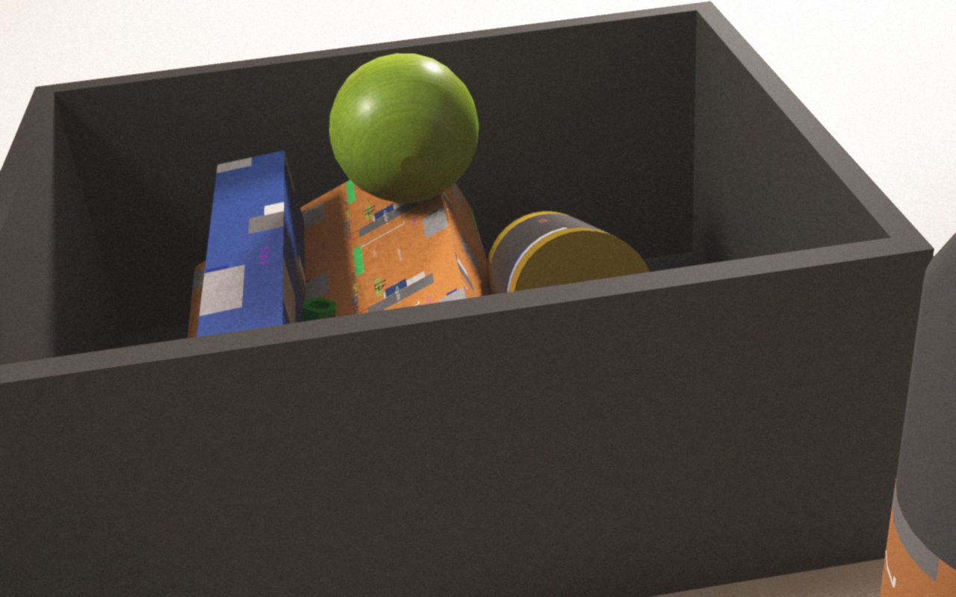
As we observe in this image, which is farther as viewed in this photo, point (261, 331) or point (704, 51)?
point (704, 51)

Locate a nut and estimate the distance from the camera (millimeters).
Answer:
(318, 309), 608 millimeters

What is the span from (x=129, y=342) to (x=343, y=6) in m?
0.610

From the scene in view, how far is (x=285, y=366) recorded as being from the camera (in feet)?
1.566

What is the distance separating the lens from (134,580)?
525 mm

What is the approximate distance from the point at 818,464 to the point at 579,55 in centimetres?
30.3

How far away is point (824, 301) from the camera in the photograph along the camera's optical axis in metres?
0.497

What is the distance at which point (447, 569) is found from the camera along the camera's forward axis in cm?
54.7

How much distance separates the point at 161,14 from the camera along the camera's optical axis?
1313 mm

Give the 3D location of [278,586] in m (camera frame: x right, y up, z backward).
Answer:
(-0.087, -0.126, -0.539)

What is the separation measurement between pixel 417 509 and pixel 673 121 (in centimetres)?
34.6

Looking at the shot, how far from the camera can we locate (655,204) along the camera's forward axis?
2.615ft

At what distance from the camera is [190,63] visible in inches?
46.74

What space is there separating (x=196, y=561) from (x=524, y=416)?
153 mm

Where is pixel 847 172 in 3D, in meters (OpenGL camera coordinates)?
(0.164, 0.056, -0.549)

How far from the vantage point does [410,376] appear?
1.602ft

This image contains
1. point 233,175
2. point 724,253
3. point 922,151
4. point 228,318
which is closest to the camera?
point 228,318

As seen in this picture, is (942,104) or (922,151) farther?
(942,104)
